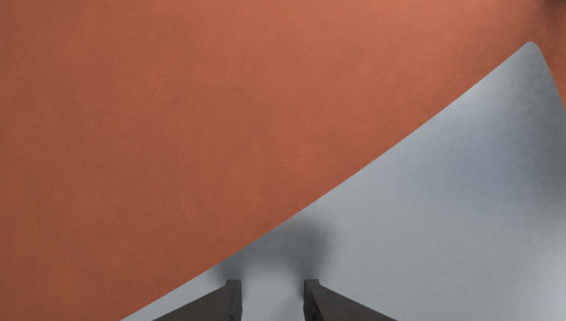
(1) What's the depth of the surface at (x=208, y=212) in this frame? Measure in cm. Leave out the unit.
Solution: 15.1
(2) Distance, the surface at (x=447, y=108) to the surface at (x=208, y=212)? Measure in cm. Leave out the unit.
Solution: 13.6
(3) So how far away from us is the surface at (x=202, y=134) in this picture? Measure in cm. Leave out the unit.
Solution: 14.8
